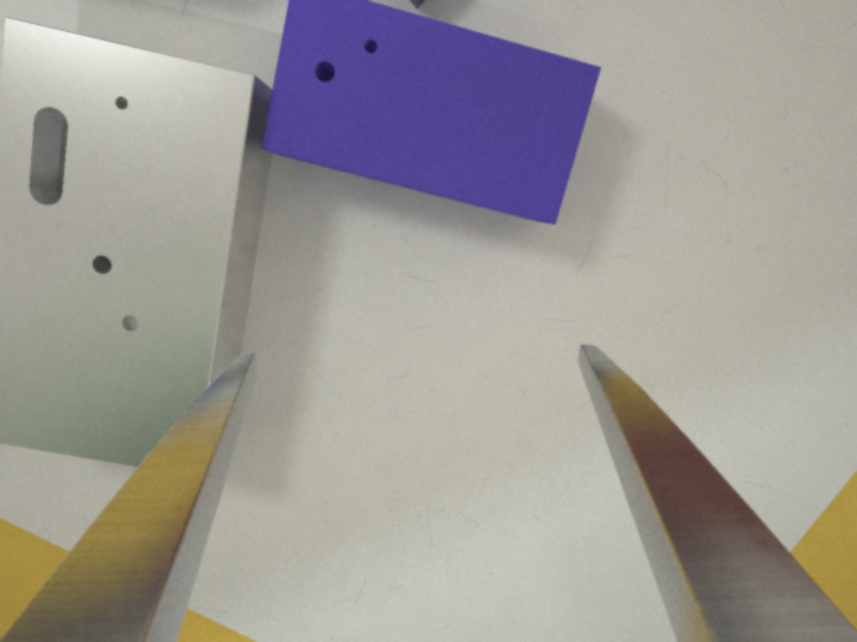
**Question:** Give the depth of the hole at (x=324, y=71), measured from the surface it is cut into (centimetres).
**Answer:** around 1.1 centimetres

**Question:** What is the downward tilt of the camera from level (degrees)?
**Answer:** around 78 degrees

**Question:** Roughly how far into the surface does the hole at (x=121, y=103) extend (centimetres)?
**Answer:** around 0.6 centimetres

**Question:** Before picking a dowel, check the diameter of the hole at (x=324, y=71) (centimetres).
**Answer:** around 0.8 centimetres

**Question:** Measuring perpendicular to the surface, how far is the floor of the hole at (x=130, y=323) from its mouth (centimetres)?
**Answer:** around 0.4 centimetres

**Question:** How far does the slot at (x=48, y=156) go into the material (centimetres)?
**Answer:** around 1.8 centimetres

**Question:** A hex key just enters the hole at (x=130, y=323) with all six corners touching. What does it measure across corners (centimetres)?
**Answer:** around 0.6 centimetres

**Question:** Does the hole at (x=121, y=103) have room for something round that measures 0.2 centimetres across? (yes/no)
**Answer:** yes

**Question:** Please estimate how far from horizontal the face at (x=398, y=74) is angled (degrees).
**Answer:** around 0 degrees

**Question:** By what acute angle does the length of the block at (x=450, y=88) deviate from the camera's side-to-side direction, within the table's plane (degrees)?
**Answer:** around 14 degrees

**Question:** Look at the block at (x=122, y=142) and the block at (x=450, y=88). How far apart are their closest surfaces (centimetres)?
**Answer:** around 0.4 centimetres

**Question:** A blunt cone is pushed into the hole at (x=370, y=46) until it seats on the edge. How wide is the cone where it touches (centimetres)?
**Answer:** around 0.5 centimetres

